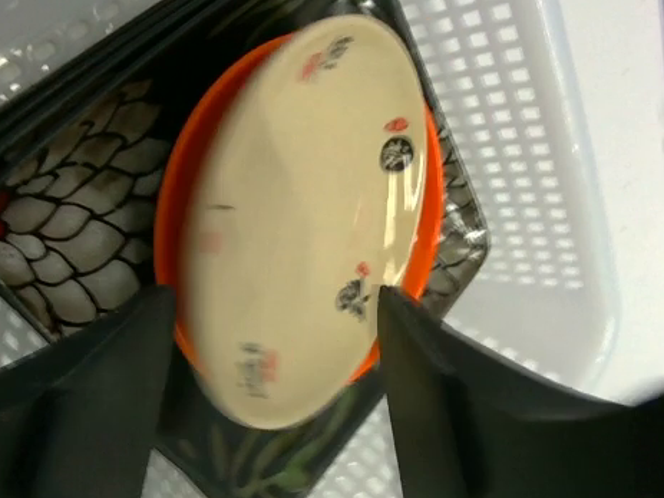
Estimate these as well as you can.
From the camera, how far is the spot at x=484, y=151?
0.291 m
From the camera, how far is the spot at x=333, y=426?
0.261 m
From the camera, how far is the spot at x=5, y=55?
0.186 m
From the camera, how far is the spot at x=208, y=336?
0.166 m
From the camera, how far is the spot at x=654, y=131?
0.537 m
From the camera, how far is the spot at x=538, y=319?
0.342 m
